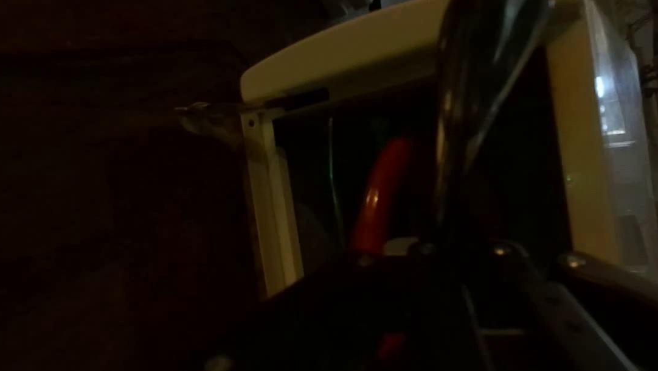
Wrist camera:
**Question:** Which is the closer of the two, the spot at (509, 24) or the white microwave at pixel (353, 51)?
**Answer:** The spot at (509, 24).

